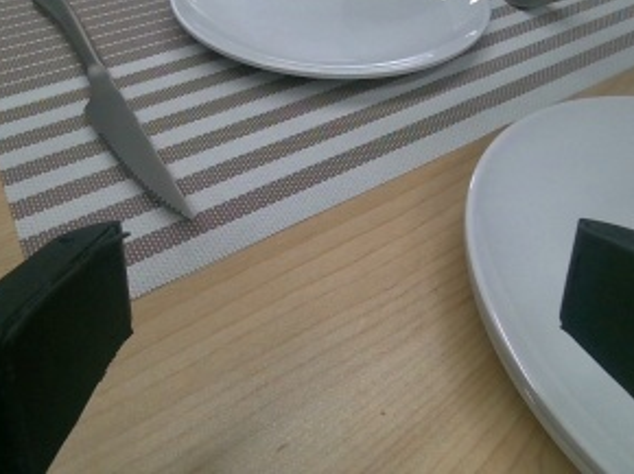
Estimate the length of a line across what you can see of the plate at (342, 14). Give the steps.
Physical size ≈ 18.6 cm
Opposite edges: (175, 14), (488, 14)
Size in pixels = 488 − 175 = 313 px
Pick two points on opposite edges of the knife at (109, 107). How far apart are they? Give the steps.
Physical size ≈ 2.1 cm
Opposite edges: (88, 120), (124, 99)
Size in pixels = √((124 − 88)² + (120 − 99)²) = 42 px
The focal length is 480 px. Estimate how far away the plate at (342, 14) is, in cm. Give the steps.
Depth = focal length × physical size / size in pixels = 480 × 18.6 / 313 = 28.5 cm
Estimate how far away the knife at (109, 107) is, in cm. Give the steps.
Depth = focal length × physical size / size in pixels = 480 × 2.1 / 42 = 24.0 cm
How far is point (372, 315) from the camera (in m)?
0.17
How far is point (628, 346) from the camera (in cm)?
8.1
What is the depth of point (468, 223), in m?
0.17
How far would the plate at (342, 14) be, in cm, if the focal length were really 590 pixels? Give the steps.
Depth = focal length × physical size / size in pixels = 590 × 18.6 / 313 = 35.1 cm
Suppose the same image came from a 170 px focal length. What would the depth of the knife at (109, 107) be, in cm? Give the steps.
Depth = focal length × physical size / size in pixels = 170 × 2.1 / 42 = 8.5 cm
